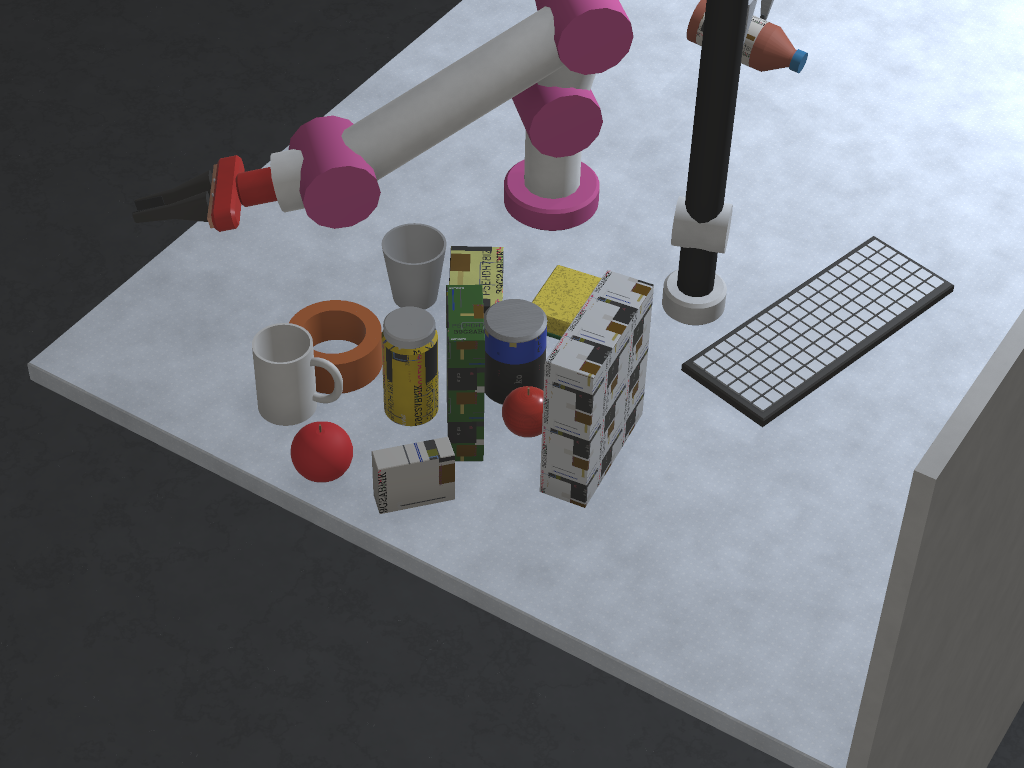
the box near (595, 387) z-depth = 2.10m
3D distance between the point at (448, 91) and the jar near (410, 366) = 0.37m
estimated depth of the jar near (410, 366) = 2.24m
dist the cup near (414, 263) to the mug near (289, 374) = 0.23m
